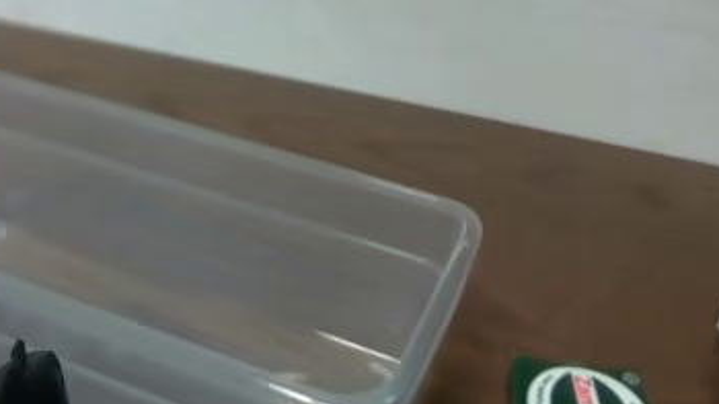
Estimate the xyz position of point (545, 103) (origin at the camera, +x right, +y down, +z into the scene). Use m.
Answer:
(0.159, -0.084, 0.559)

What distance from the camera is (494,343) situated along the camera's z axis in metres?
0.361

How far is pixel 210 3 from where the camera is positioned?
60.9cm

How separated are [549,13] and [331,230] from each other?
305mm

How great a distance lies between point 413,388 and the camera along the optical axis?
0.692ft

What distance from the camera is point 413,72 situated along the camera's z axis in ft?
1.907

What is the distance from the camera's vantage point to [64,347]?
0.238 m

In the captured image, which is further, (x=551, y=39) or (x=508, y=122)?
(x=508, y=122)

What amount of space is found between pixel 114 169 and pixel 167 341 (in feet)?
0.545

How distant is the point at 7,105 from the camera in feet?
1.184

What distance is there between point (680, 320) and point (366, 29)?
1.128 ft

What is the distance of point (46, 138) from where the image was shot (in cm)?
36.5

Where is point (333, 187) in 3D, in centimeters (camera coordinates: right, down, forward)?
(-1.2, -0.7, 31.5)

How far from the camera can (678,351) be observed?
0.365 m

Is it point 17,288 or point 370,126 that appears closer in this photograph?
point 17,288

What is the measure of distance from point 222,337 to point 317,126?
240 mm

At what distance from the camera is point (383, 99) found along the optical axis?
601 mm

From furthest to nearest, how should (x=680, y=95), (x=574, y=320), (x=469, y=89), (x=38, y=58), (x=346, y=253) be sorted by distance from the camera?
(x=38, y=58), (x=469, y=89), (x=680, y=95), (x=574, y=320), (x=346, y=253)

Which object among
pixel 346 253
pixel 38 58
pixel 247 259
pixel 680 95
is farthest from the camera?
pixel 38 58

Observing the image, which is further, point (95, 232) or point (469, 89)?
point (469, 89)

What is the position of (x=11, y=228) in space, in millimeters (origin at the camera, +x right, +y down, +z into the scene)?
(-204, 15, 403)

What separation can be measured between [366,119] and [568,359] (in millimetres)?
279

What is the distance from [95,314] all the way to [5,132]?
190 mm
